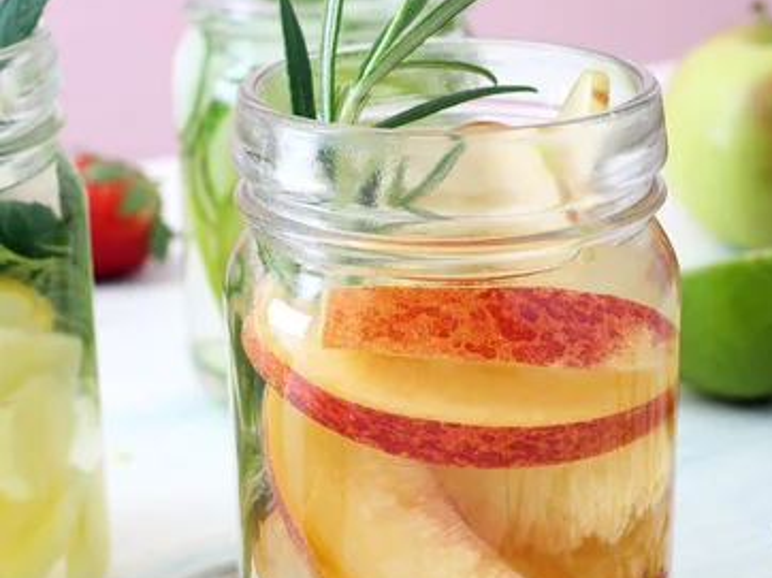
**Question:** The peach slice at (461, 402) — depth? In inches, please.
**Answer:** 18.5

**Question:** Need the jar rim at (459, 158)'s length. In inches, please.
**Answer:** 2.9

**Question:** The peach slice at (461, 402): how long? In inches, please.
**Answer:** 2.8

